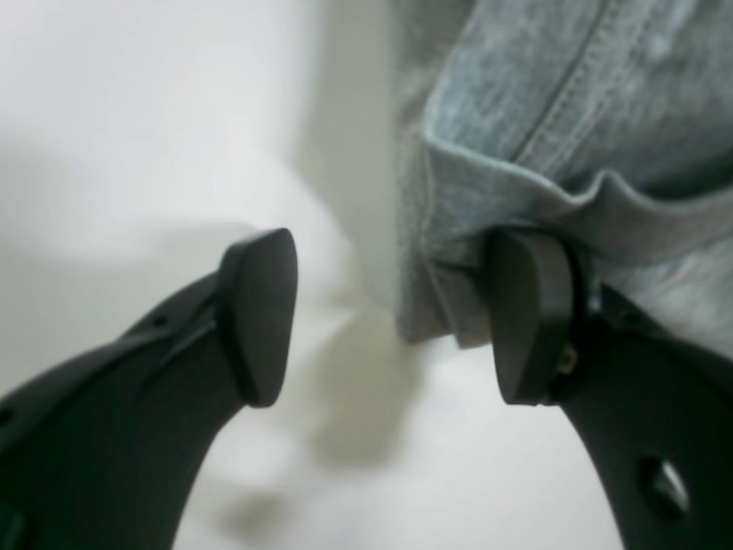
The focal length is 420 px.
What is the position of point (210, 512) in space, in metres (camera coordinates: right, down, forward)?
(-0.048, 0.074, 0.132)

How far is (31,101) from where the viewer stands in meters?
0.121

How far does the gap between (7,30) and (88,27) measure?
22 millimetres

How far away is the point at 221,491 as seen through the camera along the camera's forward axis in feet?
0.430

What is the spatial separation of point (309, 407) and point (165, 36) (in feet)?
0.370

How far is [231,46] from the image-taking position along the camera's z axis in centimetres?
11.8

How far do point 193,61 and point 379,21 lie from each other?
5.2 cm

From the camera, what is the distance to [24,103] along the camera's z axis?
121 millimetres

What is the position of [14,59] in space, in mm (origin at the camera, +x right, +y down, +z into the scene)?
(-95, -58, 120)

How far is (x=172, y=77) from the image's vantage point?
0.119 m

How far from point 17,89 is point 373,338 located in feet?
0.393

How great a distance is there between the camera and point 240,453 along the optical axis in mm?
130

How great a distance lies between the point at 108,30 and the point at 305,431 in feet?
0.414

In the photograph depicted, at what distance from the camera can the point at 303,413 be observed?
13.0cm

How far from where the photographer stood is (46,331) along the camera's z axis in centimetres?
12.8

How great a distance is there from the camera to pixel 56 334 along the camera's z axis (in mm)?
128

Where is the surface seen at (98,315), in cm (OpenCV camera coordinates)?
(-7.7, 1.2, 12.7)

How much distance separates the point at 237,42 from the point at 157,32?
2.2cm
